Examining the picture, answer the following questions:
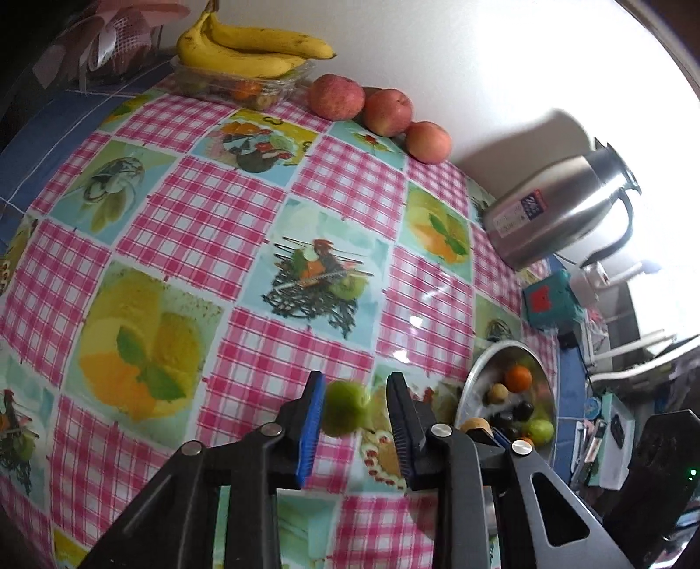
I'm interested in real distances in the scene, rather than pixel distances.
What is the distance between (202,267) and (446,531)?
0.722 feet

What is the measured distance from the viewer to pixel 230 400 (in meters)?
0.170

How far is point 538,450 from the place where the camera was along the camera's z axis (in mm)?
281

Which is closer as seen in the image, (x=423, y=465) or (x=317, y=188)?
(x=423, y=465)

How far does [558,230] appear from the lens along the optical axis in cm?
29.9

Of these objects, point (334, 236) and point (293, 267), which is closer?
point (293, 267)

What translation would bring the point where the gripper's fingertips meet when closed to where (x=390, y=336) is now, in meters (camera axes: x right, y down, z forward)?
(0.033, -0.009, 0.114)

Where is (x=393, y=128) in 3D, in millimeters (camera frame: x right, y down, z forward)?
(57, -263, 325)

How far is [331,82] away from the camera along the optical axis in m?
0.259

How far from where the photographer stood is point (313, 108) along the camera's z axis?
0.293 m

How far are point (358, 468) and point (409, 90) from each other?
0.496m

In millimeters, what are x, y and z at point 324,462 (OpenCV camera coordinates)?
(-23, 120, 184)

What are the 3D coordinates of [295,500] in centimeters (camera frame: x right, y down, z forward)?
(-4.5, 14.7, 16.3)

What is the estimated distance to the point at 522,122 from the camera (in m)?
0.302

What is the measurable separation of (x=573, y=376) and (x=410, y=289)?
462 mm

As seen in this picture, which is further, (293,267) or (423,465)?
(293,267)

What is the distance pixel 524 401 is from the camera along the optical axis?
0.955 ft

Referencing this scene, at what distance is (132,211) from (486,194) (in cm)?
54.7

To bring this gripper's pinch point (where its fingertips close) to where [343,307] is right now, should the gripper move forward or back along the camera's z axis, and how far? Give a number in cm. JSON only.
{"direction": "forward", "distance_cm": 10.3}

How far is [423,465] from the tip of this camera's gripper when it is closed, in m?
0.068

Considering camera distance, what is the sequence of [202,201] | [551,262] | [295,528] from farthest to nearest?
[551,262] > [202,201] > [295,528]

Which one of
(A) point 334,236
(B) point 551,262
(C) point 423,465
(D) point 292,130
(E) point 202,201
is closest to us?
(C) point 423,465

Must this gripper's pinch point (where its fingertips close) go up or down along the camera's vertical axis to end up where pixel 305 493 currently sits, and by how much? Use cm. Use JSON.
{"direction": "down", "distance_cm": 10.7}

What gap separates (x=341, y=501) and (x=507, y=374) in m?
0.242

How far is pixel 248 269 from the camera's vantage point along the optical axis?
0.206m

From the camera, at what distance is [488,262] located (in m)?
0.357

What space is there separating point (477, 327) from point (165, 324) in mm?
323
